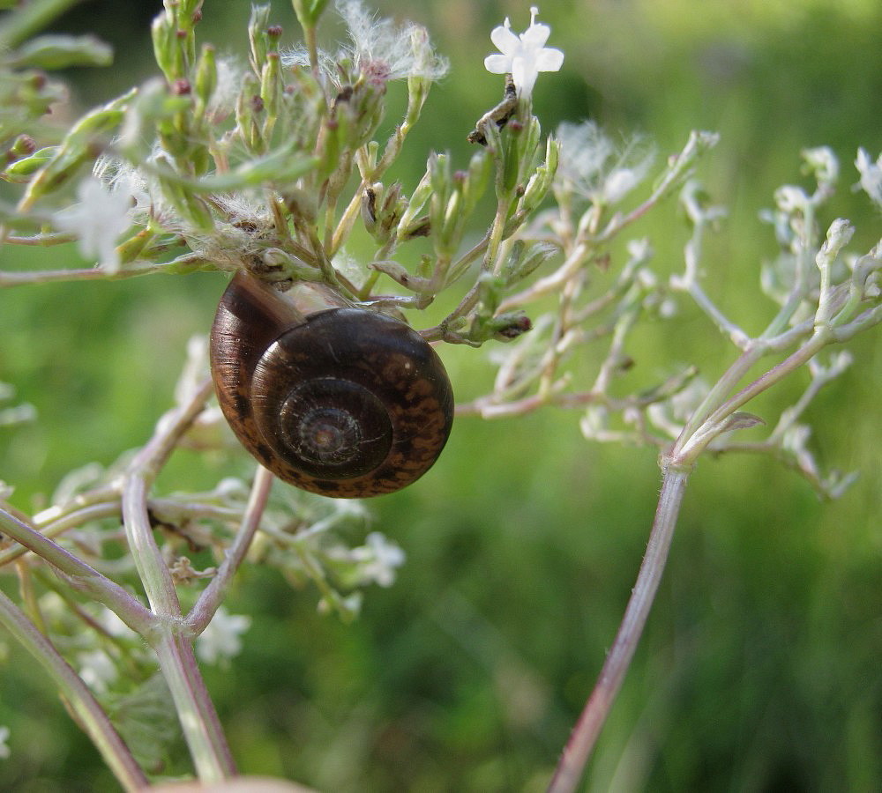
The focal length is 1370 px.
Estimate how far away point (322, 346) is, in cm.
10.2
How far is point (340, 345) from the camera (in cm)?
10.2
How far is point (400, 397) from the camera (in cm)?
10.4
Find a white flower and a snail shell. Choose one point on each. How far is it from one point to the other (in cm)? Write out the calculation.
White flower: pixel (98, 220), depth: about 8.8 cm
Snail shell: pixel (327, 389), depth: about 10.4 cm
Difference across the image: about 1.7 cm
Depth difference = 10.4 - 8.8 = 1.6 cm
Distance = sqrt(difference across the image^2 + depth difference^2) = sqrt(1.7^2 + 1.6^2) = 2.3 cm
